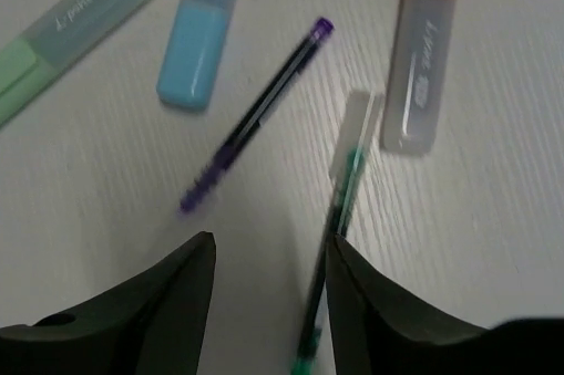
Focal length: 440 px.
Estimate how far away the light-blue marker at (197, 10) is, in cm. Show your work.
True size ~ 2.3 cm
Opposite edges: (179, 5), (230, 19)
Size in the image = sqrt((230 - 179)**2 + (19 - 5)**2) = 53 px
Depth = focal length * true size / size in the image = 440 * 2.3 / 53 = 19.1 cm
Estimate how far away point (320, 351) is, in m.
0.21
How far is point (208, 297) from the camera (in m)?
0.14
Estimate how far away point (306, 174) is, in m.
0.21
